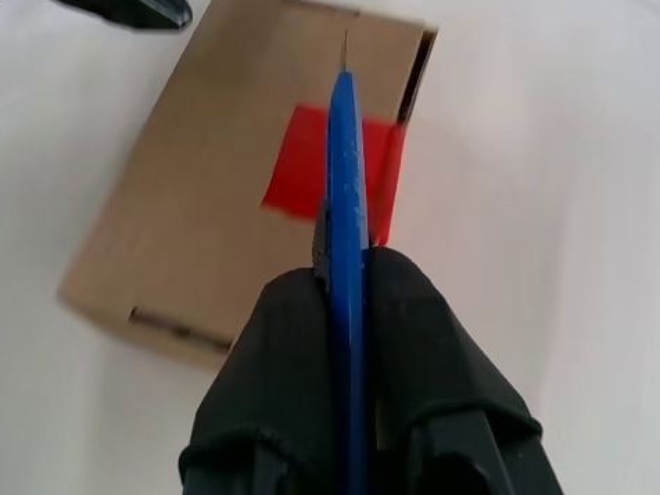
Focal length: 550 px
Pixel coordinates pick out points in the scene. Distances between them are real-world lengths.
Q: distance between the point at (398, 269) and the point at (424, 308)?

1.1 cm

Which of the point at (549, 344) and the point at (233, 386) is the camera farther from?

the point at (549, 344)

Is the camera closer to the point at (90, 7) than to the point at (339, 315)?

no

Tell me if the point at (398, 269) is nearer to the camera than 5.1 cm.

no

